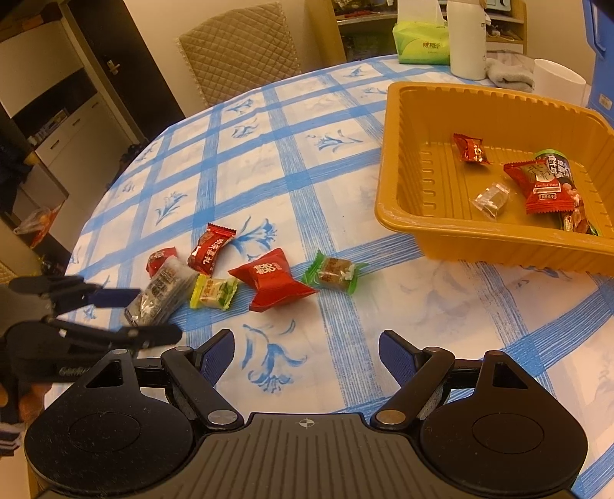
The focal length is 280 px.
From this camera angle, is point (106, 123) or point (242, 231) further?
point (106, 123)

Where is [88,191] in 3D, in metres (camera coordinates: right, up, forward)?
(-1.813, 0.615, 1.817)

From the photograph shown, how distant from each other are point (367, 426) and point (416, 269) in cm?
16.6

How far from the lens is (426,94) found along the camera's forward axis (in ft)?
0.80

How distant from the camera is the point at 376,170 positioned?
27.5 centimetres

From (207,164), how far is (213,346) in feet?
1.11

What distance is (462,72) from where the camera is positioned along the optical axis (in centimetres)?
36.1

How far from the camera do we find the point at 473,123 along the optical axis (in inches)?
9.60

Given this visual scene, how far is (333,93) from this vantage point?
16.31 inches

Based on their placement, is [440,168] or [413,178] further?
[440,168]

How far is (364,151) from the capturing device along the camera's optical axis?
29.9 centimetres

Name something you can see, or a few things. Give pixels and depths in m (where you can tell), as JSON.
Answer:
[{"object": "green tissue box", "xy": [423, 43], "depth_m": 0.391}, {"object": "big red snack", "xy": [272, 284], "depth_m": 0.194}, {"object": "quilted chair", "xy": [240, 47], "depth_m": 0.864}, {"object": "white bottle", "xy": [466, 39]}, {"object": "orange tray", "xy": [407, 226], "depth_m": 0.144}, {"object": "white cup", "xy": [558, 82]}]

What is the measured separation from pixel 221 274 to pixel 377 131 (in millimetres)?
246

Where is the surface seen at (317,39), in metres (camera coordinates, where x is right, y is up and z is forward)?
(0.047, 1.027, 1.010)

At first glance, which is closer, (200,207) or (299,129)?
(200,207)

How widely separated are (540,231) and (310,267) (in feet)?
0.52

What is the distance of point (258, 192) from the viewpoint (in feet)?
0.99

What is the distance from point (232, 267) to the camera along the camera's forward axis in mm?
251
